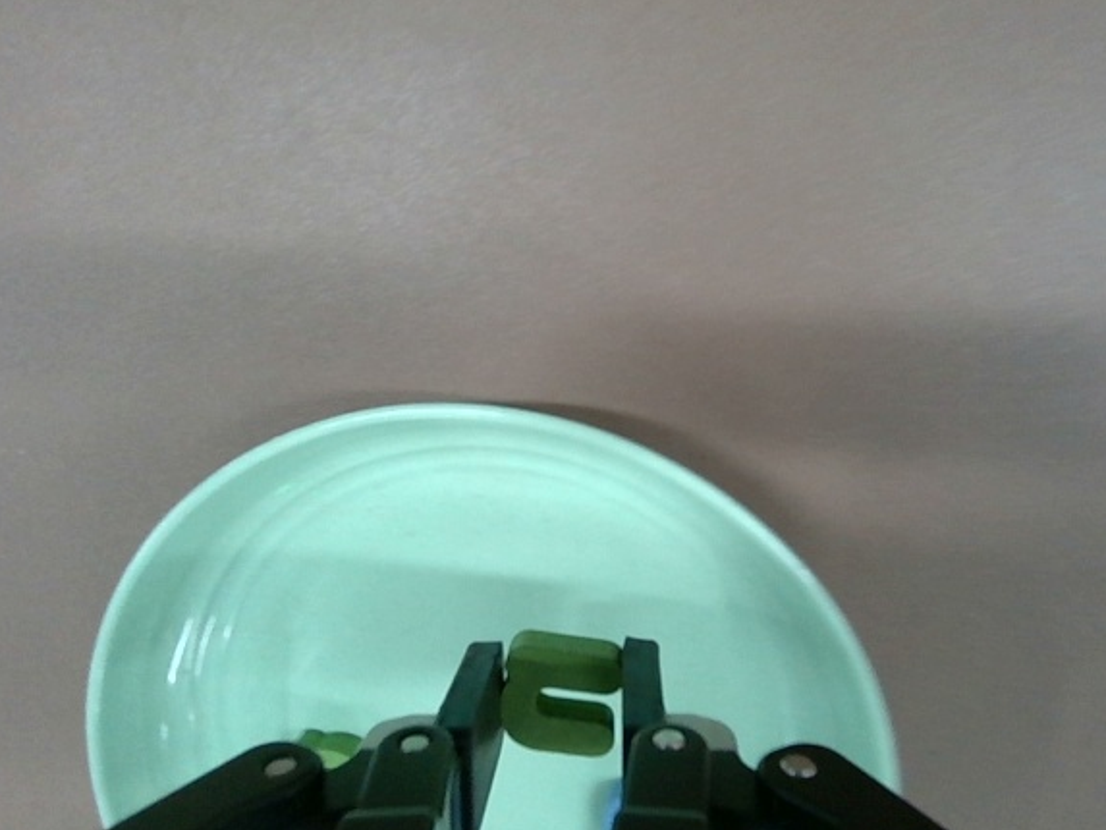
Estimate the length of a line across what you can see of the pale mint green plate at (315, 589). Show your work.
Real span ≈ 16.6 cm
Opposite edges: (105, 621), (820, 588)
Apparent span = sqrt((820 - 105)^2 + (621 - 588)^2) = 716 px
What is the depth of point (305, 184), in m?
0.179
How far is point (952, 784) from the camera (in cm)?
19.9
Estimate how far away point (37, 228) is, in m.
0.187
